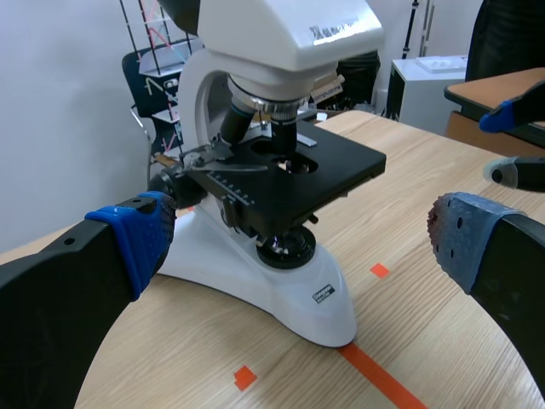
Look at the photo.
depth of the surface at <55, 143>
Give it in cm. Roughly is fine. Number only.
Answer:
120
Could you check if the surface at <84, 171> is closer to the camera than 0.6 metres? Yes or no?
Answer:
No.
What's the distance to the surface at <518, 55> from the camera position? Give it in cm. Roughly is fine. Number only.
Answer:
118
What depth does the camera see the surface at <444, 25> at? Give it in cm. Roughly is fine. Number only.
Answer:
217
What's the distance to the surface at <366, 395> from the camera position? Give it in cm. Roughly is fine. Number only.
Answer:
31
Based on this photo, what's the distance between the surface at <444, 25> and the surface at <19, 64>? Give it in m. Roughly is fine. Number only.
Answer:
2.35
